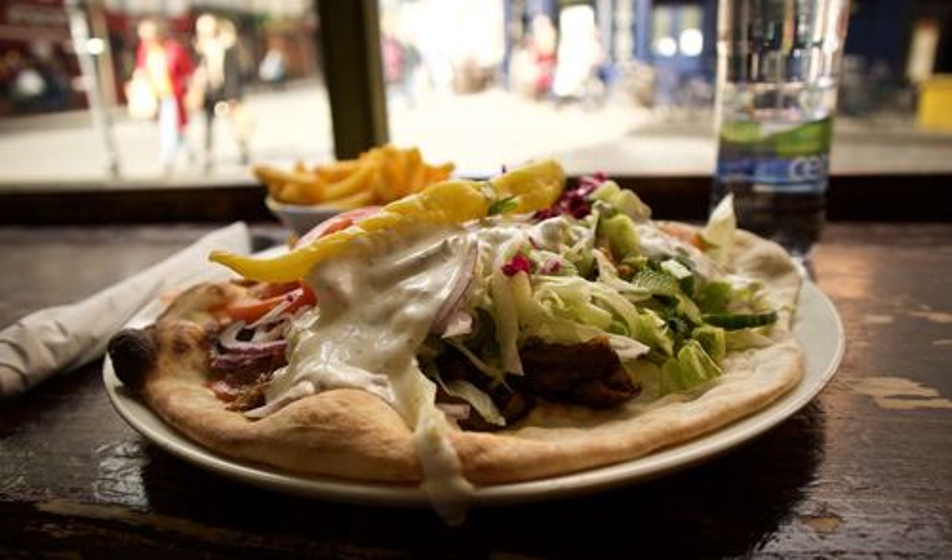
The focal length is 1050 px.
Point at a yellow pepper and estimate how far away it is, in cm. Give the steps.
Position in the image: (408, 214)
Edges: (214, 260), (564, 176)
Span in pixels = √((564 - 214)² + (260 - 176)²) = 360 px
True span ≈ 14.7 cm
Distance from the camera = focal length × true span / span in pixels = 1050 × 14.7 / 360 = 42.9 cm
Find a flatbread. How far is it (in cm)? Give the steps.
Position in the image: (480, 454)
Edges: (155, 408), (800, 374)
Span in pixels = √((800 - 155)² + (408 - 374)²) = 646 px
True span ≈ 21.8 cm
Distance from the camera = focal length × true span / span in pixels = 1050 × 21.8 / 646 = 35.4 cm
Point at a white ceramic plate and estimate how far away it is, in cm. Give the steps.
Position in the image: (652, 465)
Edges: (132, 425), (829, 380)
Span in pixels = √((829 - 132)² + (425 - 380)²) = 698 px
True span ≈ 23.2 cm
Distance from the camera = focal length × true span / span in pixels = 1050 × 23.2 / 698 = 34.9 cm
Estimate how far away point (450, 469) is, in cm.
32.2
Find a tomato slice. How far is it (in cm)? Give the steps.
Position in the image: (337, 223)
Edges: (296, 244), (379, 206)
Span in pixels = √((379 - 296)² + (244 - 206)²) = 91 px
True span ≈ 3.8 cm
Distance from the camera = focal length × true span / span in pixels = 1050 × 3.8 / 91 = 43.8 cm
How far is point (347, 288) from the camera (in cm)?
39.3
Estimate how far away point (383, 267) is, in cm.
40.1
